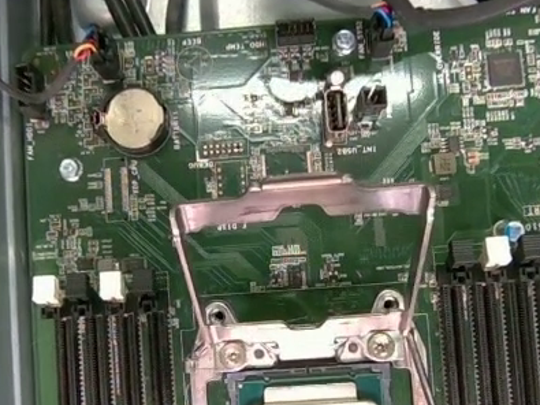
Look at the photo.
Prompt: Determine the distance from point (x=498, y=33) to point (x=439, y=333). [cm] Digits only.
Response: 10.0

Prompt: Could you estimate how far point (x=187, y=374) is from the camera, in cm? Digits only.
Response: 17.0

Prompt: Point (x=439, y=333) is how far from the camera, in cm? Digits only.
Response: 17.0

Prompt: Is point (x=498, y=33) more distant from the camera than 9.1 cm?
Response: Yes.

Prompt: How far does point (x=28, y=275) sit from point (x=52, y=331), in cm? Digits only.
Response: 2.1

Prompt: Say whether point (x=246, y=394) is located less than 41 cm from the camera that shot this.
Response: Yes.

